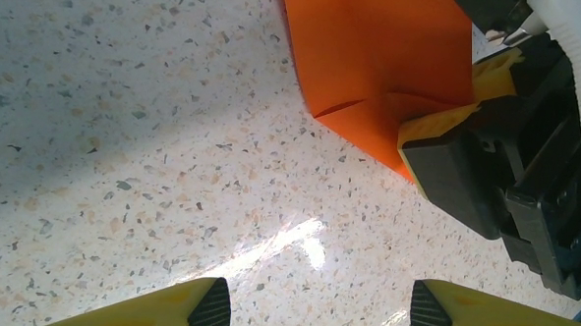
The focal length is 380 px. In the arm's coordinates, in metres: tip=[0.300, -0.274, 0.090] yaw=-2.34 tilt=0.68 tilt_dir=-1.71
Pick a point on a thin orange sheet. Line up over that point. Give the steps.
Thin orange sheet: pixel (380, 39)
Going straight down, the gripper lands at: (217, 223)
Offset right in the picture ≈ 0.073 m
Offset up in the picture ≈ 0.080 m
Picture right, in the arm's axes = (cos(yaw), sin(yaw)) = (cos(-2.34), sin(-2.34)) = (-0.696, -0.718)
Picture up, in the arm's axes = (-sin(yaw), cos(yaw)) = (0.718, -0.696)
Move = offset right * picture right + offset up * picture up = 0.073 * (-0.696, -0.718) + 0.080 * (0.718, -0.696) = (0.007, -0.108) m
Goal = tip + move = (0.300, -0.274) + (0.007, -0.108) = (0.307, -0.382) m
Length of the move = sqrt(0.007^2 + (-0.108)^2) = 0.108 m
Already lined up (within 0.02 m)? 0.108 >= 0.02, so no
